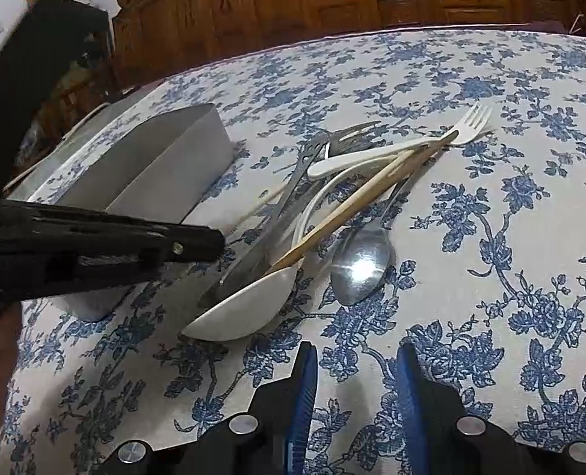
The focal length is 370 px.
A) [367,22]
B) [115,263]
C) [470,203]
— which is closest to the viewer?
[115,263]

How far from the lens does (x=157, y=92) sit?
0.766 metres

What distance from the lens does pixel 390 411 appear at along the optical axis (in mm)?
130

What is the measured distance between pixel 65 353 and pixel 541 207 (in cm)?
32.6

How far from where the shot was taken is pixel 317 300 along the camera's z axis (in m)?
0.184

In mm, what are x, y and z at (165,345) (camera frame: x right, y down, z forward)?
(-74, 59, 195)

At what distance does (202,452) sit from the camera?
0.067 meters

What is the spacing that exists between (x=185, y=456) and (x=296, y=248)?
0.124m

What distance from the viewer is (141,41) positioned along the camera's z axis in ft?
5.309

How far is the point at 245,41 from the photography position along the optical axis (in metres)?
1.369

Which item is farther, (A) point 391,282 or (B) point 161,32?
(B) point 161,32

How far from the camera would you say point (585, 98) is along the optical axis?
0.834 ft

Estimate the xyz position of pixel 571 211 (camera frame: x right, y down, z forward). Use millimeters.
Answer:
(157, -18, 168)

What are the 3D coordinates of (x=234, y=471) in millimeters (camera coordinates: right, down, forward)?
(-13, 46, 62)

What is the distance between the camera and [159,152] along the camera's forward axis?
0.384 meters

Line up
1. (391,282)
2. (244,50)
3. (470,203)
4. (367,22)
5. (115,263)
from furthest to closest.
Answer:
(244,50) > (367,22) > (470,203) > (391,282) > (115,263)

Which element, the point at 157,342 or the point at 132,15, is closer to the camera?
the point at 157,342

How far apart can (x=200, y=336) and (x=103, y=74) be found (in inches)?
80.33

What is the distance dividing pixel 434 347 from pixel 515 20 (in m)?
1.201

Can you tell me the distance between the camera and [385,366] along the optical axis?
14.5 cm

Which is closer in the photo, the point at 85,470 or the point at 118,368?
the point at 85,470

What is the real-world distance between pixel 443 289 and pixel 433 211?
0.193 feet

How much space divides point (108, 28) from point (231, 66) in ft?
5.405
